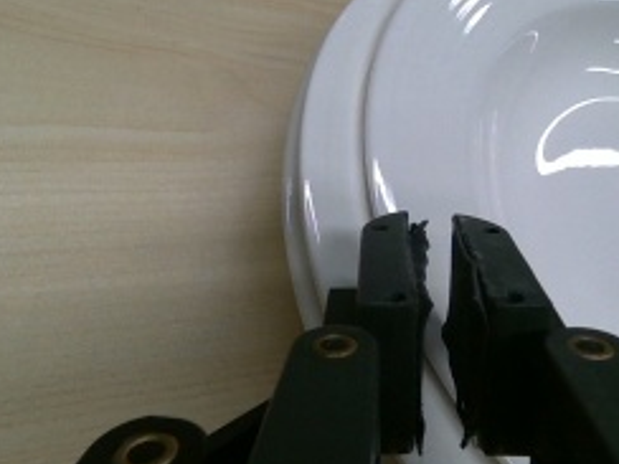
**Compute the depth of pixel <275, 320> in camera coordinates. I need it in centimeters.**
About 14.9 centimeters from the camera.

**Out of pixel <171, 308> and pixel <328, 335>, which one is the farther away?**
Looks like pixel <171, 308>.

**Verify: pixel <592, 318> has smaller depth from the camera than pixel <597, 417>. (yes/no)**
No.

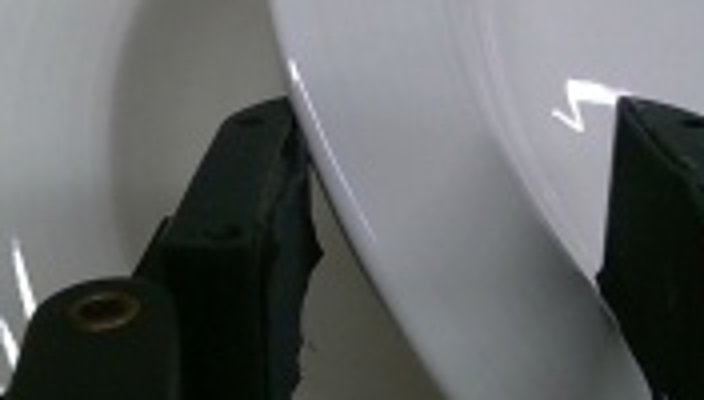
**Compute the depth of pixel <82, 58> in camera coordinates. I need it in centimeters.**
About 13.4 centimeters from the camera.

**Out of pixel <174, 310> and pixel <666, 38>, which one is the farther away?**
Looks like pixel <666, 38>.

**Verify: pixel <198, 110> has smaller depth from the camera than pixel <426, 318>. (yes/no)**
No.

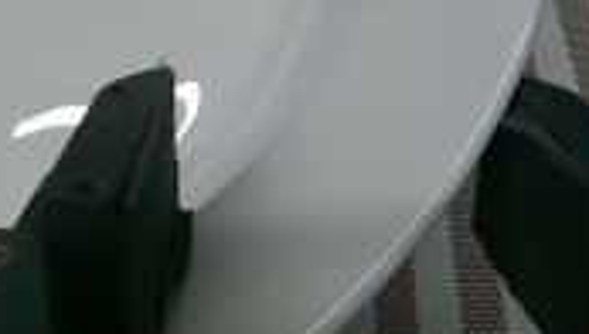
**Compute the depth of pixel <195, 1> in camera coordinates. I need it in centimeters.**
About 15.6 centimeters from the camera.

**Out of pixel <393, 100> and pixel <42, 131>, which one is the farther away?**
Looks like pixel <42, 131>.

